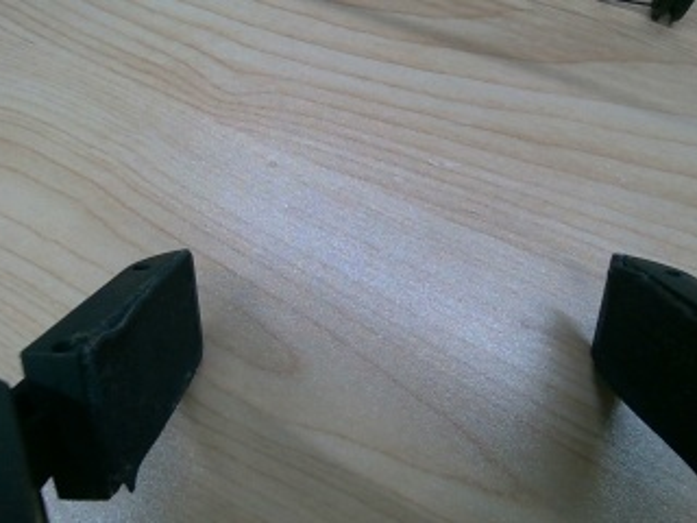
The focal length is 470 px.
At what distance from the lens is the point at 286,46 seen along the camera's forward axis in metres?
0.142

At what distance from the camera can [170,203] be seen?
117 mm

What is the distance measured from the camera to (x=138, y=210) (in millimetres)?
116

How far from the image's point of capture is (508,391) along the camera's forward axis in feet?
0.316

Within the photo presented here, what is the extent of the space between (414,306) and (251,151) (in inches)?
2.33

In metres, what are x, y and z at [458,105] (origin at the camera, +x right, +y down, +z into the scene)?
(0.031, -0.043, 0.131)

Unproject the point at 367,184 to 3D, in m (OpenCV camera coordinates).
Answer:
(0.005, -0.019, 0.119)

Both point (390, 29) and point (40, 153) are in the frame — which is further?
point (390, 29)

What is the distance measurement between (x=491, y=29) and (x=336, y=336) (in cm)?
10.8

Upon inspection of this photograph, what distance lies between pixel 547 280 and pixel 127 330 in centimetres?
8.7

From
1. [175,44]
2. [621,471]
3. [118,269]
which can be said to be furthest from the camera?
[175,44]

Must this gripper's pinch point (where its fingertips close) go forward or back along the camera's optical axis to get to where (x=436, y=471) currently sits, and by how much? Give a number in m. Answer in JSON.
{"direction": "back", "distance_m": 0.023}

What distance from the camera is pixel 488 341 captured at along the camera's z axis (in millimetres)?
101

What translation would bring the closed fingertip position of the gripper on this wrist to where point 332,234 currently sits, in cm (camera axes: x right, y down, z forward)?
(-1.5, -1.5, 0.1)

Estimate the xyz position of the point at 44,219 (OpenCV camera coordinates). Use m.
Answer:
(-0.074, -0.010, 0.115)

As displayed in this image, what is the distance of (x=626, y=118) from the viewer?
128 millimetres

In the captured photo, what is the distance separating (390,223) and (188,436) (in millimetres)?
64

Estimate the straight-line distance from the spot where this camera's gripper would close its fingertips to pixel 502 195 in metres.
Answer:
0.038

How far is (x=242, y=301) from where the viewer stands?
0.106 metres

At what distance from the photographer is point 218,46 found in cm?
14.2

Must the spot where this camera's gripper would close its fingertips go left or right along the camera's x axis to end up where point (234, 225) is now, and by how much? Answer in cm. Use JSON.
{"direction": "left", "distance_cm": 3.8}

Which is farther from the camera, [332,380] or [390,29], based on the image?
[390,29]

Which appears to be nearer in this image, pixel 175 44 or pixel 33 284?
pixel 33 284

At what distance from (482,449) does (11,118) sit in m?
0.146

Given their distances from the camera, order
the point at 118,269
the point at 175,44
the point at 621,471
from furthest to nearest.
the point at 175,44
the point at 118,269
the point at 621,471

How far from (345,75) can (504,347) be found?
0.088m

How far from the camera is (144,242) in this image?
11.2cm
